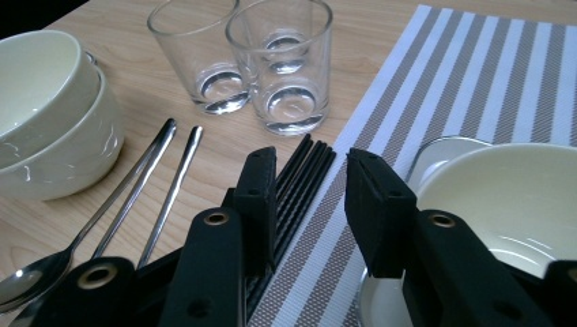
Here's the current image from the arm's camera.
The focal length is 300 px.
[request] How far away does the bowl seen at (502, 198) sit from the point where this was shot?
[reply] 14.6 centimetres
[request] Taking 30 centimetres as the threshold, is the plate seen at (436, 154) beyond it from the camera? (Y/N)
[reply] N
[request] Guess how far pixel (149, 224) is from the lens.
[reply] 21.7 centimetres
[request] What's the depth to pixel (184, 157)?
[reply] 25.0 centimetres
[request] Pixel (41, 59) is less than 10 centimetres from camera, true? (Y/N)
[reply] N
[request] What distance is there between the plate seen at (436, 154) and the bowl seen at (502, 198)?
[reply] 6.3 centimetres
